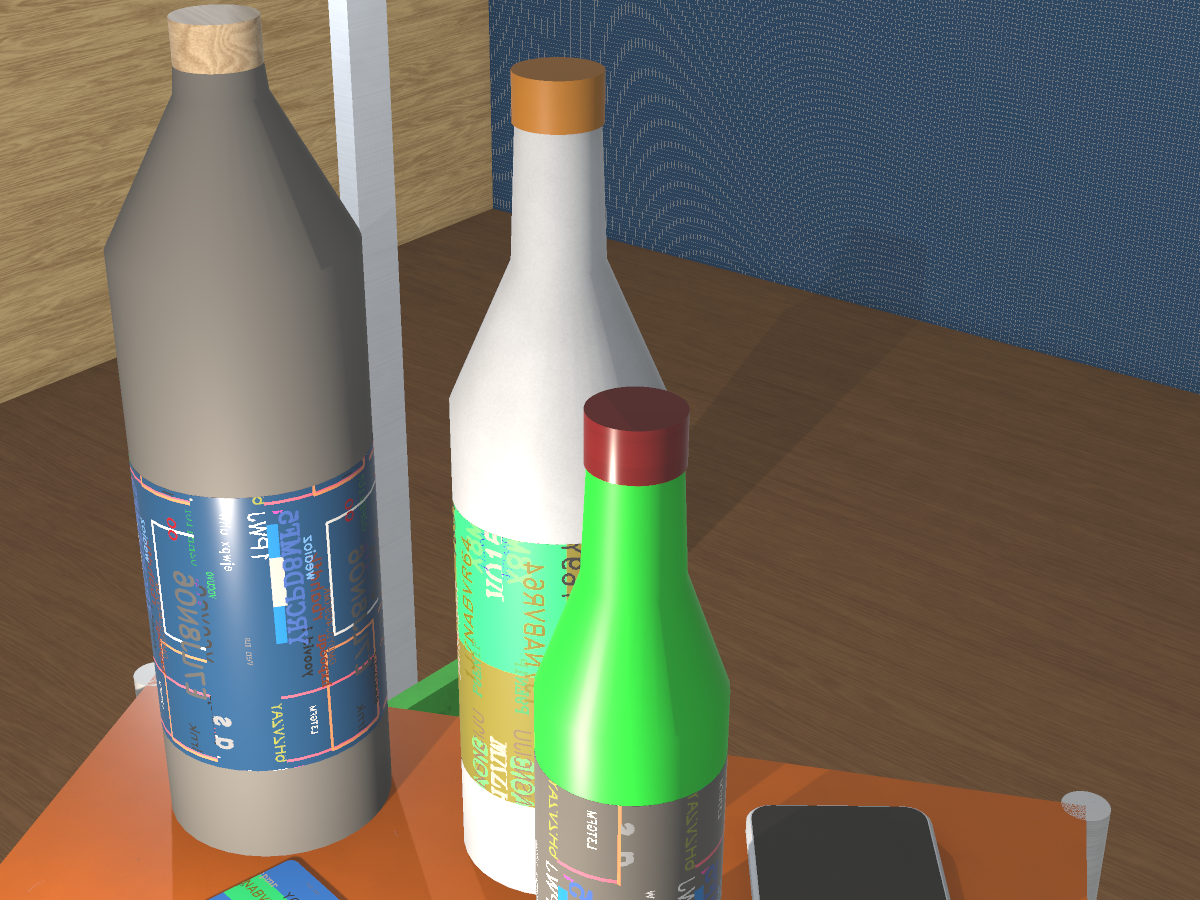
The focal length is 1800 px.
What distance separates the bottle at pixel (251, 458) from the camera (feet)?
2.0

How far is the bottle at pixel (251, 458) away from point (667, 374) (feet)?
11.3

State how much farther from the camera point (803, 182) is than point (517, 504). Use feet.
12.5

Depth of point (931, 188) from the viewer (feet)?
13.8

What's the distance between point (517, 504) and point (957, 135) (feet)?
12.1

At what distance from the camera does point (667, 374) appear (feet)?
13.3

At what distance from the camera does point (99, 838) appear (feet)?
2.3

